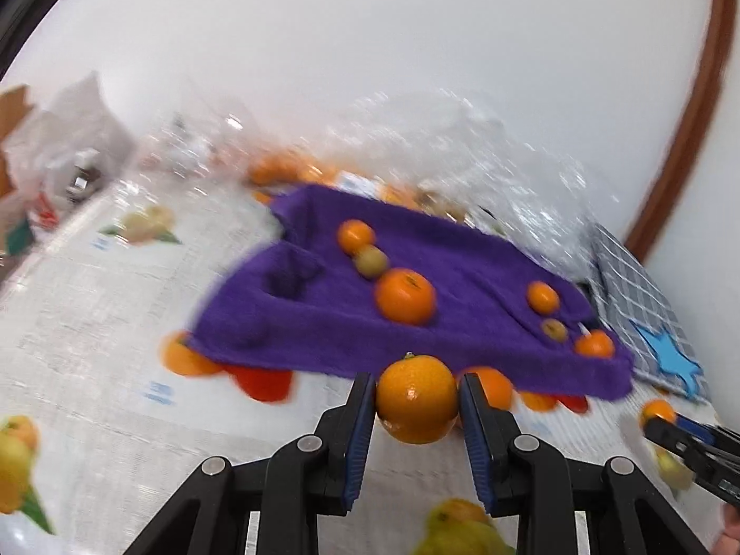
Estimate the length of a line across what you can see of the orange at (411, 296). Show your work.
Actual size ≈ 4.3 cm
Endpoints: (375, 296), (435, 296)
Size in the image = 435 - 375 = 60 px
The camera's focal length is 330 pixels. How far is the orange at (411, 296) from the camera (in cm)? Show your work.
Distance from the camera = focal length · actual size / size in the image = 330 · 4.3 / 60 = 23.6 cm
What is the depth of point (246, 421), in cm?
13.8
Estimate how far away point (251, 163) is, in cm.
32.0
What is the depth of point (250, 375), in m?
0.159
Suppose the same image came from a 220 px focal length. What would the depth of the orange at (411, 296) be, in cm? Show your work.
Distance from the camera = focal length · actual size / size in the image = 220 · 4.3 / 60 = 15.8 cm
